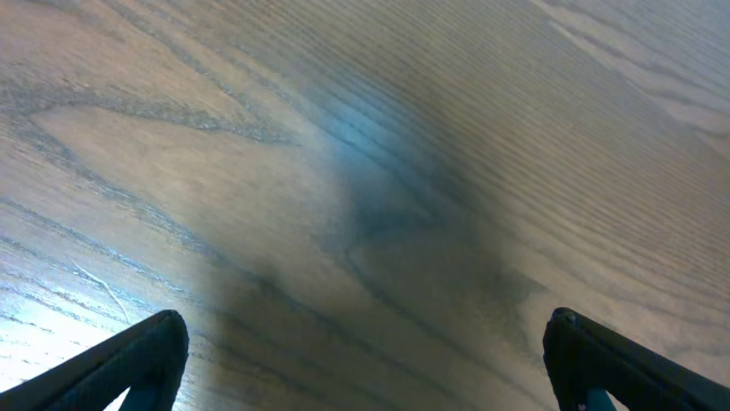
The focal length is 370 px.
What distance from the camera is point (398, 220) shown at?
18.7 cm

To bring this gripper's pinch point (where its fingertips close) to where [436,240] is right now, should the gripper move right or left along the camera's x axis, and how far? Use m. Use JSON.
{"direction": "right", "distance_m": 0.039}

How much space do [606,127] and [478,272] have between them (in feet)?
0.50

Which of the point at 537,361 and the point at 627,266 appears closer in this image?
the point at 537,361

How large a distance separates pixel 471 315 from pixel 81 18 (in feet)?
0.74

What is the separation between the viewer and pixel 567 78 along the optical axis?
0.25 meters

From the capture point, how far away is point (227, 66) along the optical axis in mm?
175

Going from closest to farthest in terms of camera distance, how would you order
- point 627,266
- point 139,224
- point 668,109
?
point 139,224
point 627,266
point 668,109

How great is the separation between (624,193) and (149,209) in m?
0.28

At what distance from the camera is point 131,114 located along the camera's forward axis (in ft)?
0.51

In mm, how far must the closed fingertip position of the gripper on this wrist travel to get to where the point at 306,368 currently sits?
76

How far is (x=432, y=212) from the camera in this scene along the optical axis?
19.4 cm

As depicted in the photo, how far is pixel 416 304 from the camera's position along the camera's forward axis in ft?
0.59

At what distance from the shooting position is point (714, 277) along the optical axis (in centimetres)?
25.7

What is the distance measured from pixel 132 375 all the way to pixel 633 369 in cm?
9.7

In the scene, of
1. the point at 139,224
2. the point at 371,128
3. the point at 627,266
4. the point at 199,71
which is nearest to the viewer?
the point at 139,224

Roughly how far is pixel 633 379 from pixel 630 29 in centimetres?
32.8

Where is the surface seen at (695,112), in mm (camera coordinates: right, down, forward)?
(268, -73, 295)

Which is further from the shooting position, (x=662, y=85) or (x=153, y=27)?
(x=662, y=85)

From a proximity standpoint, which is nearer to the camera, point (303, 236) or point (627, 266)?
point (303, 236)

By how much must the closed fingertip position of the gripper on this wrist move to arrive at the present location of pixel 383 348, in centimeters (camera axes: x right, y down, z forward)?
(1.0, 3.2, 7.5)

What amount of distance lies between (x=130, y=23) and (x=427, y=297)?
0.19 m

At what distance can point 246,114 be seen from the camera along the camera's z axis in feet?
0.57

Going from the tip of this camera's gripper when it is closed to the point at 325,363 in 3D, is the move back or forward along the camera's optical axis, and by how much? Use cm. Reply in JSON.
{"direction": "forward", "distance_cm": 6.6}

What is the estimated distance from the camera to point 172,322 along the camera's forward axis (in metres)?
0.09

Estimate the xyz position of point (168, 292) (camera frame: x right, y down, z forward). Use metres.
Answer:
(-0.077, 0.035, 0.147)

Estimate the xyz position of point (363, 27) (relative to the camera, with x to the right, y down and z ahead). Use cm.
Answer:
(0.1, -9.8, 20.6)
